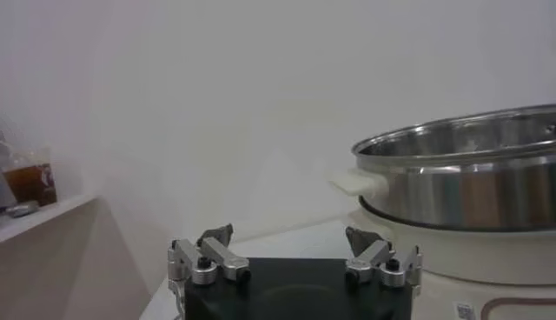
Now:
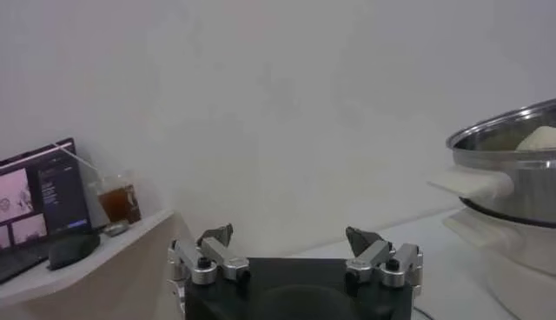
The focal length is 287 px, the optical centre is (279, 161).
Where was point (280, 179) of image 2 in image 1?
[211, 171]
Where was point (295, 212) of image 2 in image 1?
[224, 205]
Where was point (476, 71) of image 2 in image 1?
[397, 89]
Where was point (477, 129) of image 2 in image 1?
[381, 139]
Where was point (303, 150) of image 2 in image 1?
[236, 145]
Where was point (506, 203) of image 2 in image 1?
[383, 203]
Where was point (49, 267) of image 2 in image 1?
out of view
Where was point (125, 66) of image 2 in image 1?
[52, 36]
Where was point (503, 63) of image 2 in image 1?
[419, 86]
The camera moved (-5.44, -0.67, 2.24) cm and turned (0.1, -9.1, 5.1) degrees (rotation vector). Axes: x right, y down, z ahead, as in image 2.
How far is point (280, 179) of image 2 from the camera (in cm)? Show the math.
Match in image 1: (211, 171)
Lens distortion: small
Corrected for the turn = (211, 171) rotated by (-0.1, 9.1, -5.1) degrees = (259, 175)
Disparity in x = 259 - 280 = -21 px
Pixels from centre = 259 - 279 = -20 px
Depth = (focal length · move right - pixels from centre · move ahead) / disparity = (287 · (-5.44) - (-20) · 2.24) / (-21) = (-1561.28 - (-44.8)) / (-21) = -1516.48 / (-21) = 72.2 cm
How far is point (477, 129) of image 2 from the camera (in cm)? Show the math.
Match in image 1: (381, 139)
Lens distortion: small
Corrected for the turn = (381, 139) rotated by (-0.1, 9.1, -5.1) degrees = (433, 126)
Disparity in x = 433 - 477 = -44 px
Pixels from centre = 433 - 279 = 154 px
Depth = (focal length · move right - pixels from centre · move ahead) / disparity = (287 · (-5.44) - 154 · 2.24) / (-44) = (-1561.28 - 344.96) / (-44) = -1906.24 / (-44) = 43.3 cm
